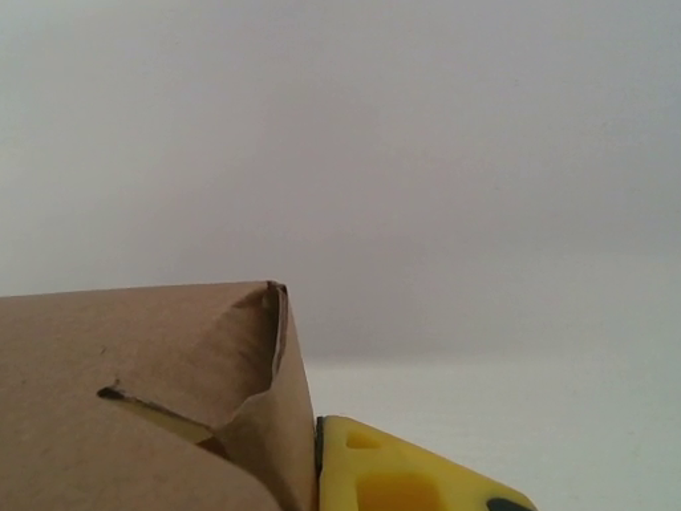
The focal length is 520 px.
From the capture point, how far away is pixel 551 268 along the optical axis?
0.784 feet

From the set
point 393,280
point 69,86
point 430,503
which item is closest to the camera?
point 430,503

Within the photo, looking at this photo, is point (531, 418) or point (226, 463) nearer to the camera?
point (226, 463)

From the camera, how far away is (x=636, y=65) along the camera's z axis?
253 millimetres

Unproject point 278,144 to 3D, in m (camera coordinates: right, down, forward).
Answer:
(-0.035, -0.063, 0.291)

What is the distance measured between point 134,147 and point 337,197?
5.46 inches

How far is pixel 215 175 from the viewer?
296 millimetres

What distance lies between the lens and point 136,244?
0.30m

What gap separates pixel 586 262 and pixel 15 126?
14.45 inches

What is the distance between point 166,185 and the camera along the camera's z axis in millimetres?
303

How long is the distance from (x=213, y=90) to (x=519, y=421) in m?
0.25

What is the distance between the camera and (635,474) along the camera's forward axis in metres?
0.21

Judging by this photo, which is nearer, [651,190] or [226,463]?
[226,463]

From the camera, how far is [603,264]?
234mm

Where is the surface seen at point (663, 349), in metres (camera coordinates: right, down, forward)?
(0.133, 0.039, 0.220)

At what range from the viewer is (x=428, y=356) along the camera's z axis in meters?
0.24

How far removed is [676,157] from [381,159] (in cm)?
13.4

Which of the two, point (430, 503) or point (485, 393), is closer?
point (430, 503)

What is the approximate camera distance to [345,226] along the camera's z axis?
0.880 ft

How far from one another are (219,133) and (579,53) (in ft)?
0.65

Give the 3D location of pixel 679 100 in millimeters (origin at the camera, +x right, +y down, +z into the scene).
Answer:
(155, -72, 245)

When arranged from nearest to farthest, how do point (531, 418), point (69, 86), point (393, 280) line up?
1. point (531, 418)
2. point (393, 280)
3. point (69, 86)

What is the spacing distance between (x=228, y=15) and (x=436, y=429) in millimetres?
273
